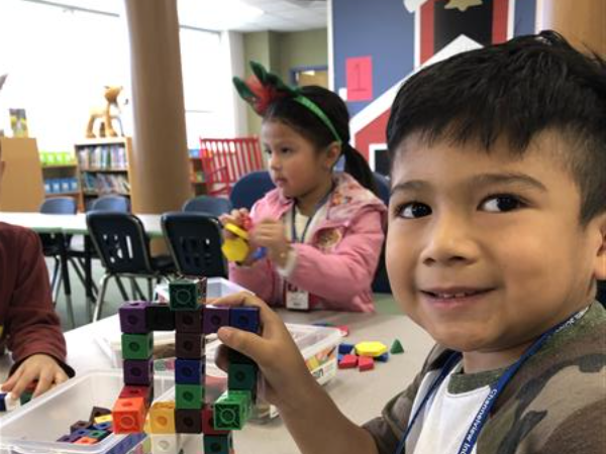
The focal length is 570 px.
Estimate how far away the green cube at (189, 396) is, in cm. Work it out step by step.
Edge pixels: (175, 396), (204, 396)
True size ≈ 2.6 cm
Size in the image = 204 - 175 = 29 px
Distance from the camera = focal length * true size / size in the image = 570 * 2.6 / 29 = 51.1 cm
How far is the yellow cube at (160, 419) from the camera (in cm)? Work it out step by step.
Edge pixels: (162, 401), (162, 434)
True size ≈ 3.0 cm
Size in the image = 434 - 401 = 33 px
Distance from the camera = focal length * true size / size in the image = 570 * 3.0 / 33 = 51.8 cm
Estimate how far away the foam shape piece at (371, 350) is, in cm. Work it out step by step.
Edge pixels: (354, 348), (388, 348)
True size ≈ 6.0 cm
Size in the image = 388 - 354 = 34 px
Distance from the camera = focal length * true size / size in the image = 570 * 6.0 / 34 = 100.6 cm
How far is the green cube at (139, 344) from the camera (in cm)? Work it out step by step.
Edge pixels: (121, 346), (153, 346)
True size ≈ 2.8 cm
Size in the image = 153 - 121 = 32 px
Distance from the camera = focal length * true size / size in the image = 570 * 2.8 / 32 = 49.9 cm
